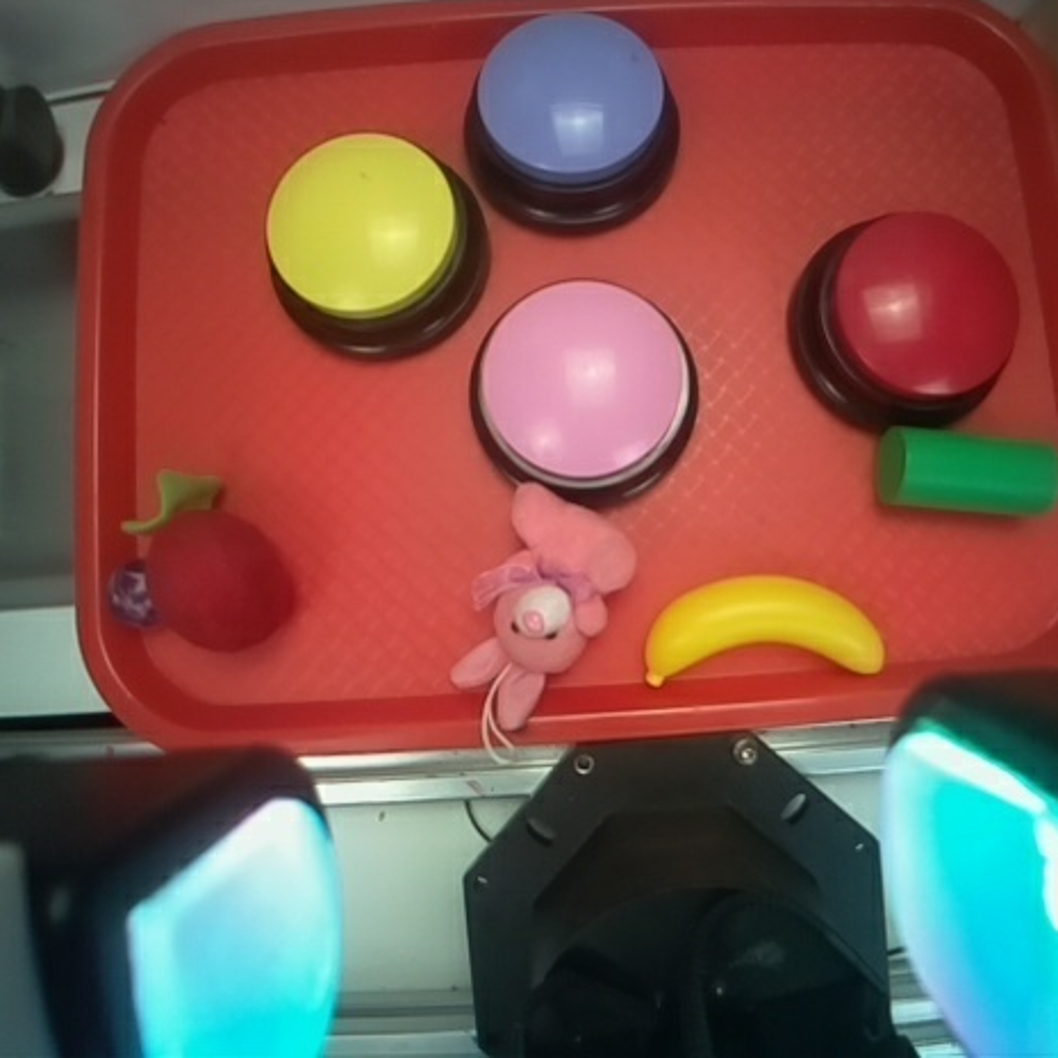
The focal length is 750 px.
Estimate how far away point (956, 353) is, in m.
0.288
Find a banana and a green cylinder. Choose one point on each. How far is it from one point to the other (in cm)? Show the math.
Banana: at (722, 615), depth ≈ 29.3 cm
Green cylinder: at (954, 472), depth ≈ 29.5 cm
Gap in the image plane ≈ 10.8 cm
Depth gap = 29.5 - 29.3 = 0.2 cm
Straight-line distance = √(gap in the image plane² + depth gap²) = √(10.8² + 0.2²) = 10.8 cm
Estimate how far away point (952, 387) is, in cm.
29.0
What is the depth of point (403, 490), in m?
0.319
